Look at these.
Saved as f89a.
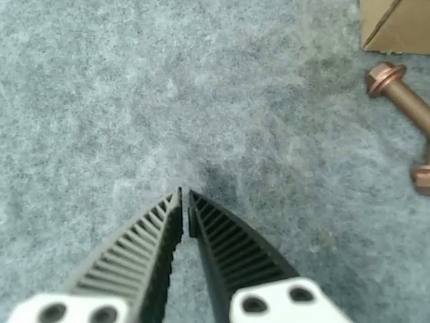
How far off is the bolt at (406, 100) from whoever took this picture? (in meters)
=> 0.136 m
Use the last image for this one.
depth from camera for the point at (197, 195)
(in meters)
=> 0.124 m
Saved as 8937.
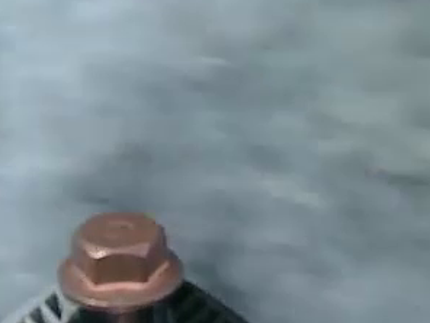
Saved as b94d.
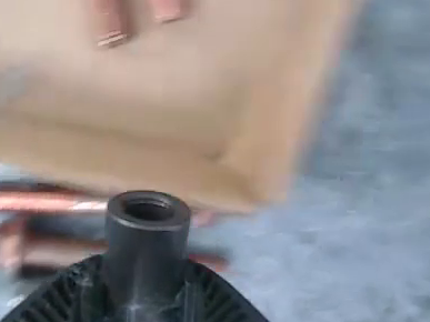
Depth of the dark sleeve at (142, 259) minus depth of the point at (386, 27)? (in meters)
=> -0.053 m
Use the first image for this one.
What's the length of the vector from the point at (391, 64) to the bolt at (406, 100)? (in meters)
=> 0.018 m
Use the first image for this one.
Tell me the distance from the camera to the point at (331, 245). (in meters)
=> 0.136 m
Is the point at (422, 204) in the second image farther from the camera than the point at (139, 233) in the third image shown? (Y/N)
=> Y
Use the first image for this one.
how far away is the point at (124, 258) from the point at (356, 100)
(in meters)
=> 0.125 m
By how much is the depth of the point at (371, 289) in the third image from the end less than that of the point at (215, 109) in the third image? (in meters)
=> 0.027 m
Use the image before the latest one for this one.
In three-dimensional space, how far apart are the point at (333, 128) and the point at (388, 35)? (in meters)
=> 0.020 m
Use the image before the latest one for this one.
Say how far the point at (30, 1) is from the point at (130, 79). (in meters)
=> 0.023 m
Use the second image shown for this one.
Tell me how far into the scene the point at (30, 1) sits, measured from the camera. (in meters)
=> 0.120 m
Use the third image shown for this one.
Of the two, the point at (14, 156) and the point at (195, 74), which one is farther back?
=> the point at (195, 74)
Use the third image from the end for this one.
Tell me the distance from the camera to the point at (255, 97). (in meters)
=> 0.150 m
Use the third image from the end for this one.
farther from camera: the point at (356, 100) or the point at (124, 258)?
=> the point at (356, 100)
